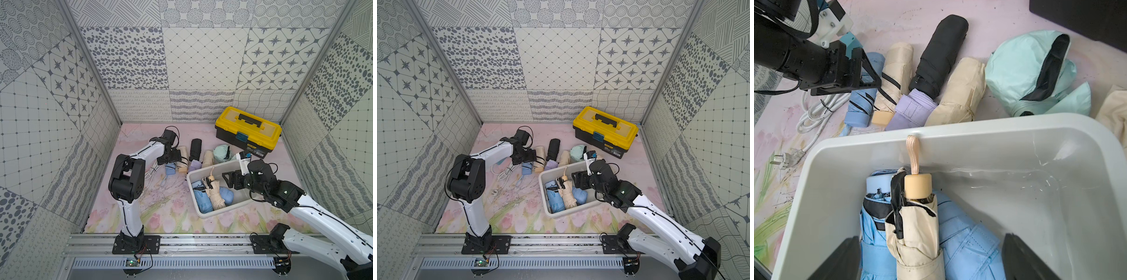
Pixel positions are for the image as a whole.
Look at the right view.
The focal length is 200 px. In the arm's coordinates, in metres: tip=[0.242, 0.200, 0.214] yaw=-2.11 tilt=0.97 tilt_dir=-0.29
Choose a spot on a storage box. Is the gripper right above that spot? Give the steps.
Storage box: at (985, 126)
Spot straight below the gripper: (975, 243)
Gap right in the picture ≈ 0.031 m
Gap up in the picture ≈ 0.084 m
Picture right, in the arm's axes = (cos(yaw), sin(yaw)) = (cos(-2.11), sin(-2.11)) = (-0.513, -0.858)
Picture up, in the arm's axes = (-sin(yaw), cos(yaw)) = (0.858, -0.513)
Move = gap right × picture right + gap up × picture up = 0.031 × (-0.513, -0.858) + 0.084 × (0.858, -0.513) = (0.056, -0.070) m
New position = tip + move = (0.242, 0.200) + (0.056, -0.070) = (0.298, 0.130) m
Distance to move = √(0.056² + (-0.070)²) = 0.090 m
Lined up (within 0.02 m)? 0.090 ≥ 0.02, so no
